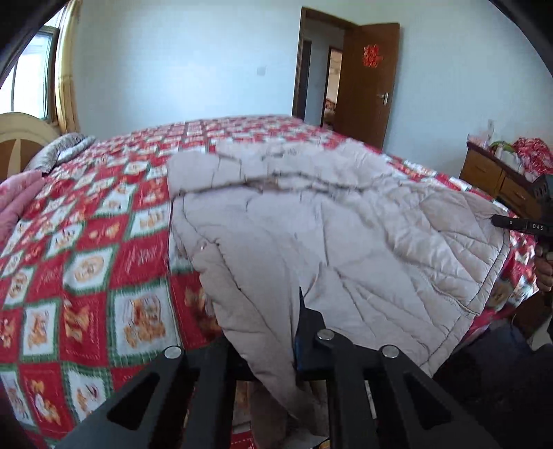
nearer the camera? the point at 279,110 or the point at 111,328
point at 111,328
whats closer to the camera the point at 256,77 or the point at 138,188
point at 138,188
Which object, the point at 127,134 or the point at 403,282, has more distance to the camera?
point at 127,134
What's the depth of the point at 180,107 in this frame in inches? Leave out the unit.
70.8
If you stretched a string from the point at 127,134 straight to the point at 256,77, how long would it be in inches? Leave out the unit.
63.3
